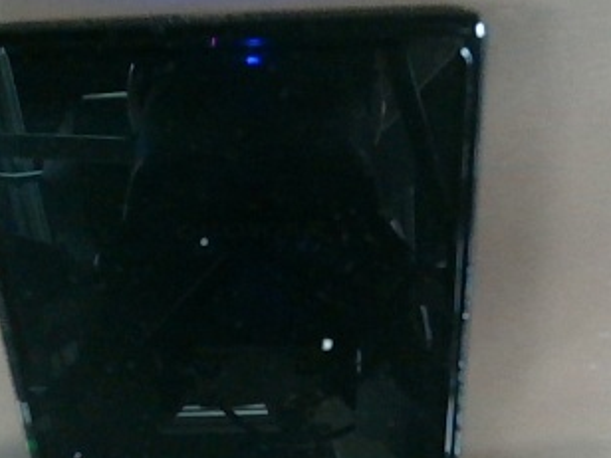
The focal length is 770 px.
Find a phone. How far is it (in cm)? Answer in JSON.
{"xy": [223, 203], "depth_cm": 10.4}
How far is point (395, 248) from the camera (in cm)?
10.8
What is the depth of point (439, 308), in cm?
11.3
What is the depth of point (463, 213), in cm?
10.7
